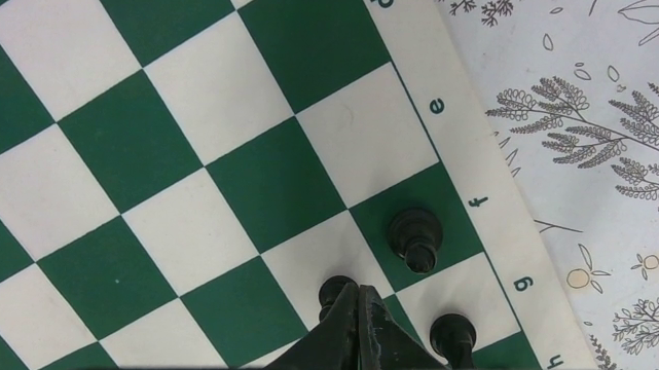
Horizontally, the green-and-white checked chessboard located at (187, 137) is offset from the gripper to the left.
In the pointing direction, the distance still to close between the jaws and the small black pawn located at (414, 233) is 1.4 cm.
Measured along the approach axis, the fingertips are short of the green-and-white checked chessboard by 4.3 cm.
Measured against the claw, the small black pawn located at (414, 233) lies right.
